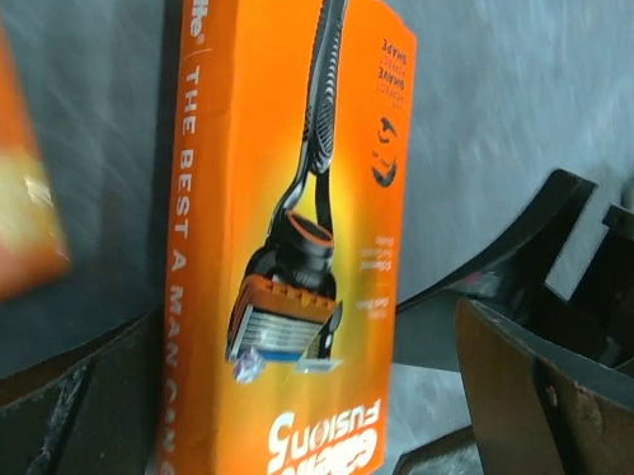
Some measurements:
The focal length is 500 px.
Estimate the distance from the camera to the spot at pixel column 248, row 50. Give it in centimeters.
~12 cm.
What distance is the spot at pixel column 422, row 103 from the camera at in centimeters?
~25 cm.
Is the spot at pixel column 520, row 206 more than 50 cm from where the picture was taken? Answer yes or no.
No.
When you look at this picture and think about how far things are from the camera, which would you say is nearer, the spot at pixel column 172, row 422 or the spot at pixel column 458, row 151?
The spot at pixel column 172, row 422.
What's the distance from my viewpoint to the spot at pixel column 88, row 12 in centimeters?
~13 cm.
